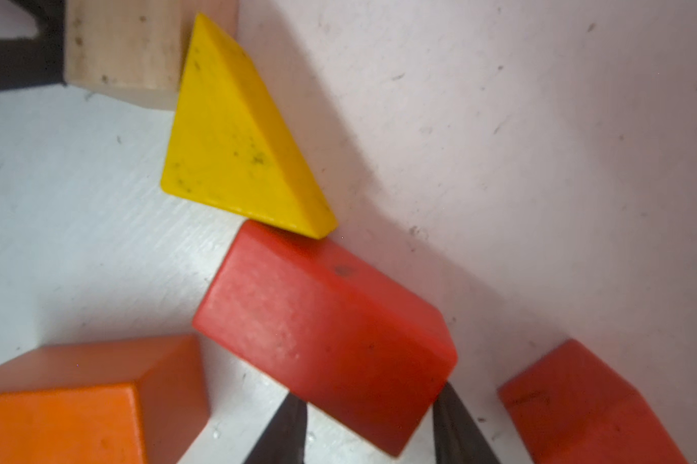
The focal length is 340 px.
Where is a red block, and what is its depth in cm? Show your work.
Position in the image: (300, 307)
Opposite edges: (224, 260), (435, 396)
Size in pixels = √((435 − 224)² + (396 − 260)²) = 251 px
Actual size ≈ 5.9 cm
Depth = focal length × actual size ÷ size in pixels = 340 × 5.9 ÷ 251 = 8.0 cm
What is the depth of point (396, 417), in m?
0.083
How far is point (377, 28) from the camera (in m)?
0.102
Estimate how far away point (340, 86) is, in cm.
10.3
